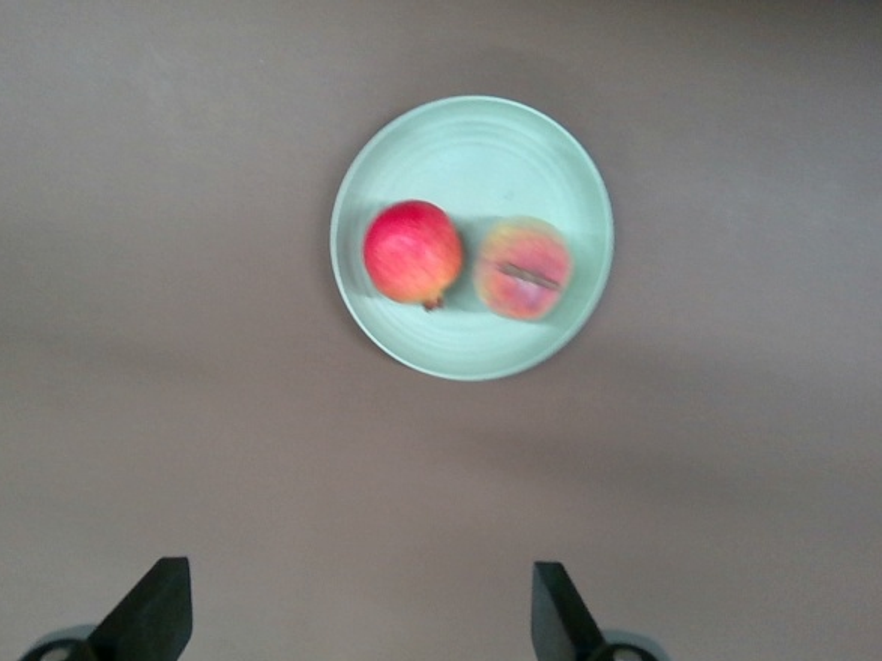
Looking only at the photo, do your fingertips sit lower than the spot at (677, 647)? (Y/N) N.
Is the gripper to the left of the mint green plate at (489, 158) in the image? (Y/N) Y.
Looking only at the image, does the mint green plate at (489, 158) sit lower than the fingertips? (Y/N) N.
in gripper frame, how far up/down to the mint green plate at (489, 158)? The gripper should go 0.189 m up.
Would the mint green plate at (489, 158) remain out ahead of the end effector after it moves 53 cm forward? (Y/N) N.
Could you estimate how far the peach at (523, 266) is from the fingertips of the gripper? The peach at (523, 266) is 0.316 m away.
